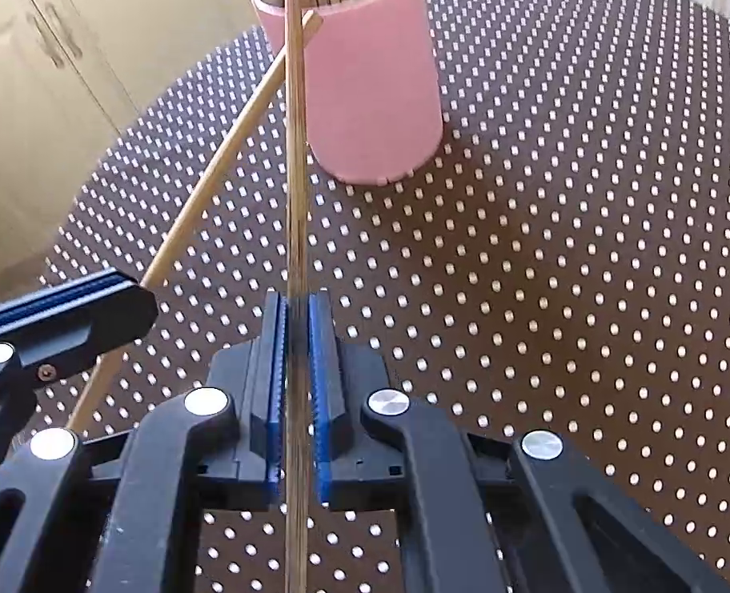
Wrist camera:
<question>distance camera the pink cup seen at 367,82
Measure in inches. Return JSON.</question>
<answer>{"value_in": 8.8}</answer>
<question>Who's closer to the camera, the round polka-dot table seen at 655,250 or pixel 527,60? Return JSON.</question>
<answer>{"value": "round polka-dot table seen at 655,250"}</answer>
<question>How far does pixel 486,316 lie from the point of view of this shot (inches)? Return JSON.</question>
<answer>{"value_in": 9.3}</answer>
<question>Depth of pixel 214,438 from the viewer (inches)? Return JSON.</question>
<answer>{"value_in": 3.1}</answer>
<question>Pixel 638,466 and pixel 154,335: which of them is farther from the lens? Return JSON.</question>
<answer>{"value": "pixel 154,335"}</answer>
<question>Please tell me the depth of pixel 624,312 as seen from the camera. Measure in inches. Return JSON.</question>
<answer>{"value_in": 8.6}</answer>
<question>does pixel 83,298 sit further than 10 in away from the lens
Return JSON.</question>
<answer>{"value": false}</answer>
